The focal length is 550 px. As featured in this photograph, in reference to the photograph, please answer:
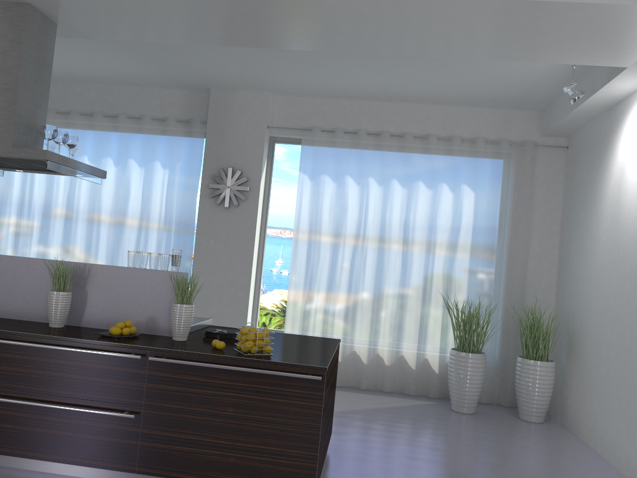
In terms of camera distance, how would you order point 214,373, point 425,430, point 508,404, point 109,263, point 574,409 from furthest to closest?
point 109,263 > point 508,404 > point 574,409 > point 425,430 > point 214,373

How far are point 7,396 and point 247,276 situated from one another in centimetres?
349

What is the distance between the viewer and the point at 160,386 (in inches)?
131

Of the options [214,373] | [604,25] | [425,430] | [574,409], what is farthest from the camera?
[574,409]

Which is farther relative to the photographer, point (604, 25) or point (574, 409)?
point (574, 409)

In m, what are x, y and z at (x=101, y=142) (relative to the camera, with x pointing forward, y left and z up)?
(7.07, 2.79, 1.24)

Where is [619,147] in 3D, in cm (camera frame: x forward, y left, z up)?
(506, -276, 84)

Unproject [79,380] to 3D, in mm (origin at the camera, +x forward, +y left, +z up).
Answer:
(3393, 1471, -870)

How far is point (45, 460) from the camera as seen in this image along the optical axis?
133 inches

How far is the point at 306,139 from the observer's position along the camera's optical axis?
6.83m

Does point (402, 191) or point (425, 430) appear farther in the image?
point (402, 191)

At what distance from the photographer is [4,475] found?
3.35 meters

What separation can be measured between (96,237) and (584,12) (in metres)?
5.90

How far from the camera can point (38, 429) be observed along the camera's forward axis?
3.40m

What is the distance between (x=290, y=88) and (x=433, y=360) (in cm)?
365

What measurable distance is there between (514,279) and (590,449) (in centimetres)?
204

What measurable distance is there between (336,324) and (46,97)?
12.9ft

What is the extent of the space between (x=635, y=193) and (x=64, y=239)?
6.39 m

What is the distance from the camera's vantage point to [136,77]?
6737 millimetres

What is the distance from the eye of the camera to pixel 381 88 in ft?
20.7

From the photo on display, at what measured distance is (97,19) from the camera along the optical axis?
171 inches

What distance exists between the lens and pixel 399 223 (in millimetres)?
6606

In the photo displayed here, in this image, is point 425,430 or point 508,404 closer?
point 425,430
